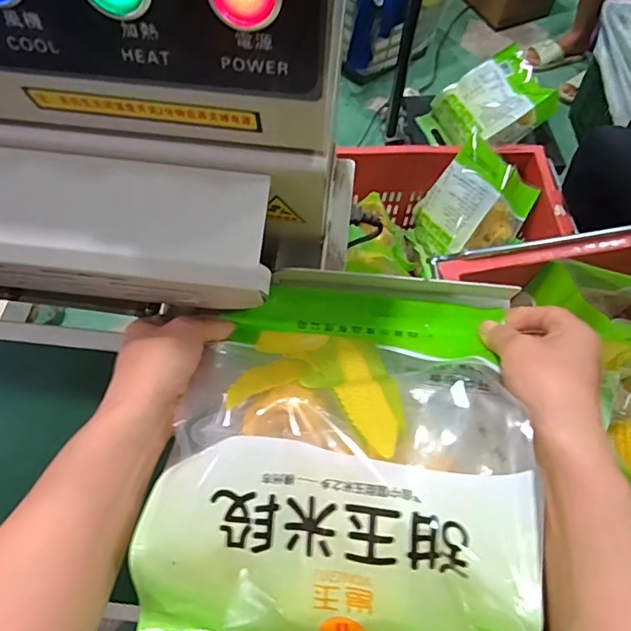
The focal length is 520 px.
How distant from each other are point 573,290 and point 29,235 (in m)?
0.56

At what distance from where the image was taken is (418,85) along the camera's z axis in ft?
5.95

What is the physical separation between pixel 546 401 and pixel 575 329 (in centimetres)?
6.1

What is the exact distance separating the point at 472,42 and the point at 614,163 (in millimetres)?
1243

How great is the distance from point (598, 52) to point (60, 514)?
1.74m

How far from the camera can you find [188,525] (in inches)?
11.22

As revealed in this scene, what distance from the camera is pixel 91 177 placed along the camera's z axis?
1.009 feet

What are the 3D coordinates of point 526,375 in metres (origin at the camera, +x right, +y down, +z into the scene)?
(0.132, 0.038, 0.327)

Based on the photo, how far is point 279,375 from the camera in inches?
12.74

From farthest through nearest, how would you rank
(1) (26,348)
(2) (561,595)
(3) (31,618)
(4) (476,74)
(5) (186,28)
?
(4) (476,74) > (1) (26,348) > (2) (561,595) > (3) (31,618) > (5) (186,28)

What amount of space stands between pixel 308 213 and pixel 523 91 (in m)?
1.34

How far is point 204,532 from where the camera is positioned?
0.923ft

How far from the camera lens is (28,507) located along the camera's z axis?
28.6cm

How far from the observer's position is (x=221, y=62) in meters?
0.23

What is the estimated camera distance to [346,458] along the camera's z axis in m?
0.29

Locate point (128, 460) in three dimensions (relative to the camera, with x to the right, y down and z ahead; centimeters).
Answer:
(-11.1, 8.6, 31.0)

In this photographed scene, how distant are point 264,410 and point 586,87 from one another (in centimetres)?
174.7

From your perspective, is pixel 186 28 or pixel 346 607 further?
pixel 346 607

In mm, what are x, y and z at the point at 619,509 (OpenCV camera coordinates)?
(157, 100, 270)

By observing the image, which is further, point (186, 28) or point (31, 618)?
point (31, 618)

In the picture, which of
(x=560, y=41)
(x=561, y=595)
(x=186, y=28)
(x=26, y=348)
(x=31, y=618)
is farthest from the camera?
(x=560, y=41)

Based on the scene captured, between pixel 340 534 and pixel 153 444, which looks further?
pixel 153 444

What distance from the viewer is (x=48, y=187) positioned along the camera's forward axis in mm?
306
